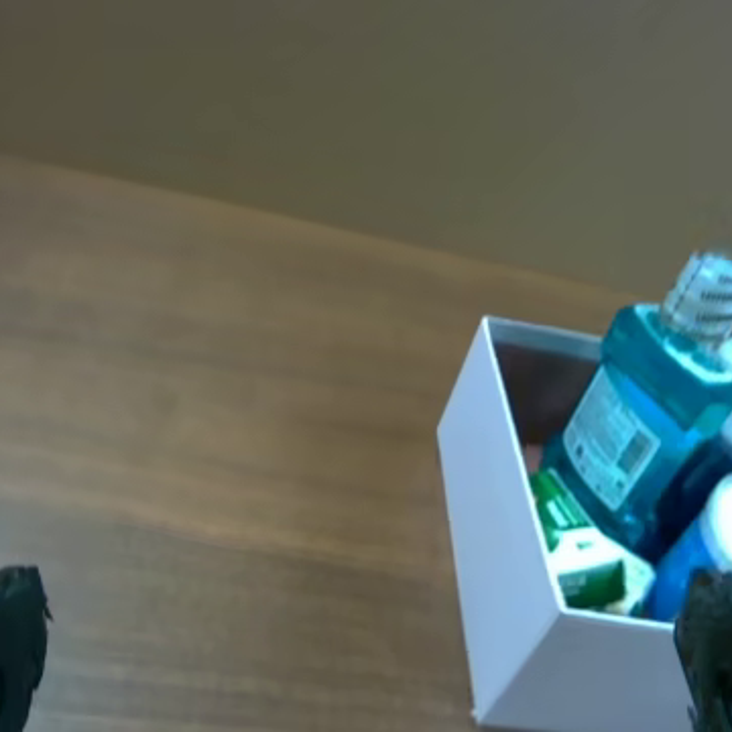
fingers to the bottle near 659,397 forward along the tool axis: 205mm
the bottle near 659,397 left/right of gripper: Right
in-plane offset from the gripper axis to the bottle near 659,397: Right: 141mm / down: 78mm
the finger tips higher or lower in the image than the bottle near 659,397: Lower
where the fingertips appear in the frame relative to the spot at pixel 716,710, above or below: Above
